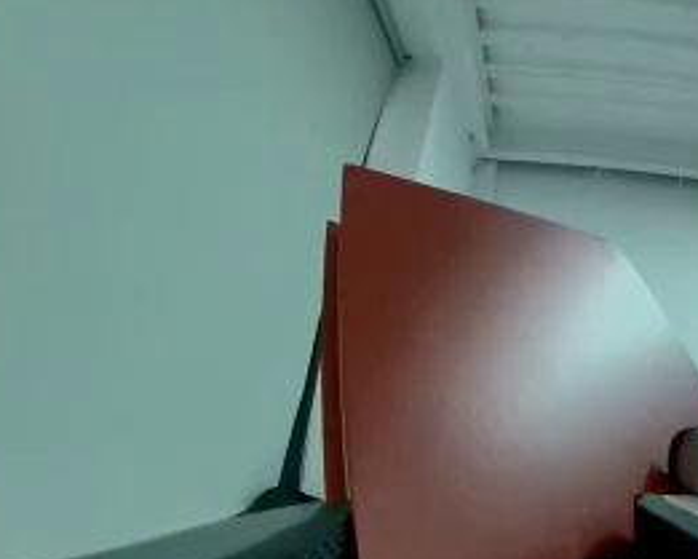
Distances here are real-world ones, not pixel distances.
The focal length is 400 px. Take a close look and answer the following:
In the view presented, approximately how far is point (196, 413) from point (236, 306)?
28.7 centimetres

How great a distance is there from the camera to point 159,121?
824mm

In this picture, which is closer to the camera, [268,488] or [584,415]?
[584,415]

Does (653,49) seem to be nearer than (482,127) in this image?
Yes

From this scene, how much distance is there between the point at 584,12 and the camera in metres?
1.468

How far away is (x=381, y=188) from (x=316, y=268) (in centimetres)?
133.1

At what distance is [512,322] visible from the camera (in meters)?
0.112

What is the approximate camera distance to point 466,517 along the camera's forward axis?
81mm

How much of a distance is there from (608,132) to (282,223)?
216.3cm

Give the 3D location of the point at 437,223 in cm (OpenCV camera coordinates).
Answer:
(2.8, -1.9, 13.0)

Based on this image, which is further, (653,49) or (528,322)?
(653,49)

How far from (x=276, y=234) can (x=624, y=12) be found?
1.776 meters

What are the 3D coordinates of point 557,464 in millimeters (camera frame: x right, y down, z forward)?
(52, 50, 89)

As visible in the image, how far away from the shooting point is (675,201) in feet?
6.555

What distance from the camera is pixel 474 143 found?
7.963 feet

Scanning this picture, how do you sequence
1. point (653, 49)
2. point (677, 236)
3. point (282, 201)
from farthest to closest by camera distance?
point (677, 236), point (653, 49), point (282, 201)

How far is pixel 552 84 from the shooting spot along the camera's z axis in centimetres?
197.5

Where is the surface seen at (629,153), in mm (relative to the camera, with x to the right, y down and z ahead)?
(1703, -854, 2066)

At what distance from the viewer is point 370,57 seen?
1558 mm

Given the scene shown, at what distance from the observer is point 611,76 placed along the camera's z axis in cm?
173.7

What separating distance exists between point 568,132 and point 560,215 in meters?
0.570

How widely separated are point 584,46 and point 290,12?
148.5 cm

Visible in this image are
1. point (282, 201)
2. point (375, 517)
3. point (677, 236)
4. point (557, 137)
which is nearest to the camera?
point (375, 517)
